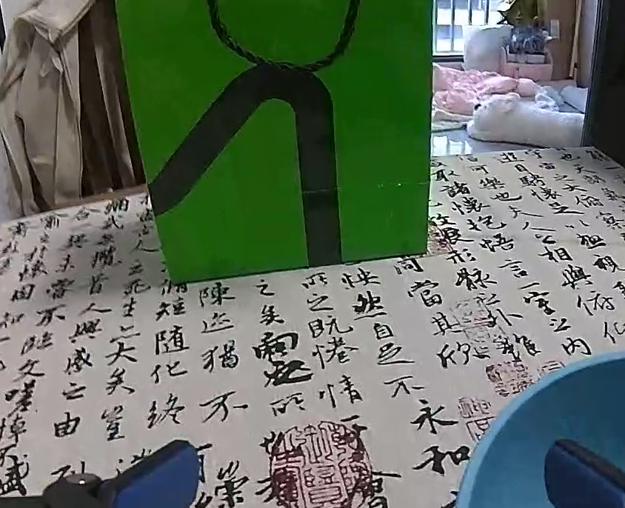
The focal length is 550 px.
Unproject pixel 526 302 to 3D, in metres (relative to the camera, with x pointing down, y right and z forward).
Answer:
(0.029, 0.133, 0.325)

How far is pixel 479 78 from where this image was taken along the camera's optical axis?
10.693 feet

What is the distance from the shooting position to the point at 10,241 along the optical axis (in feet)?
1.508

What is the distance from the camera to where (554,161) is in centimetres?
50.8

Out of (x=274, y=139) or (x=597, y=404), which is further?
(x=274, y=139)

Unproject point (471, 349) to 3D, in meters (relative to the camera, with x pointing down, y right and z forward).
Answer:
(0.052, 0.088, 0.295)

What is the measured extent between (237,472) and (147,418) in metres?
0.062

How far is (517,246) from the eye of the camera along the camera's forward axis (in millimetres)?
379

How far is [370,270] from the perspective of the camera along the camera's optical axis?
0.368 m

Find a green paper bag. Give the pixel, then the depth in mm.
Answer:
[275,61], 301 mm

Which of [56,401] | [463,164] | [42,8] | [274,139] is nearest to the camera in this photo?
[56,401]

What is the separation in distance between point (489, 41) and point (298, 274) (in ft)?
11.648

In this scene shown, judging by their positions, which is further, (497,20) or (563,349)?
(497,20)

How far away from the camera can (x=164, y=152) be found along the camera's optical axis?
0.328m

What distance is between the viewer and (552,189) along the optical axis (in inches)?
17.97

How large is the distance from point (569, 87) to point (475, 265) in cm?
347.3

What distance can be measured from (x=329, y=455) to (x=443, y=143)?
2.515 m

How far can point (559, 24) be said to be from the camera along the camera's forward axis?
3.308 metres
